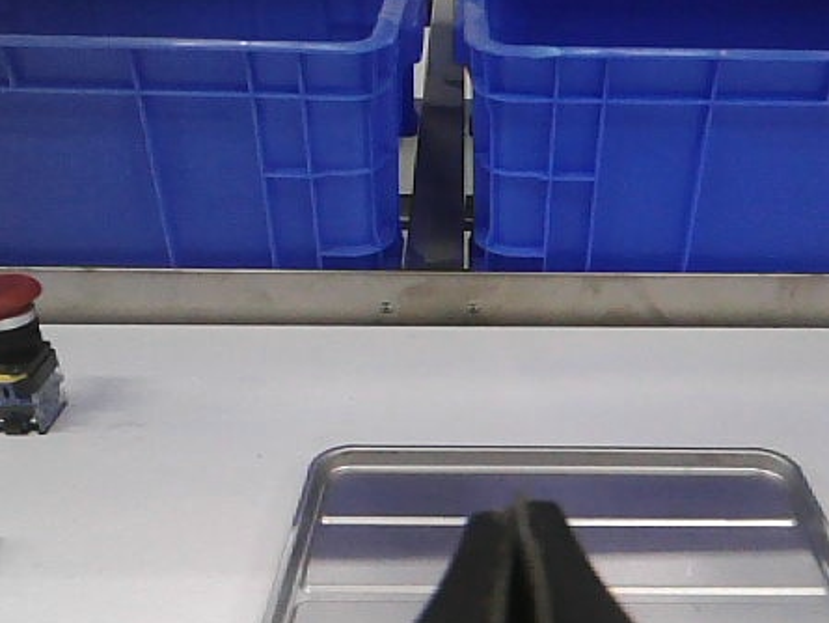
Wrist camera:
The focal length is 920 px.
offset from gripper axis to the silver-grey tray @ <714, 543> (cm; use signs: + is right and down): [9, 16]
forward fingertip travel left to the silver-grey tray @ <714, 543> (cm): 25
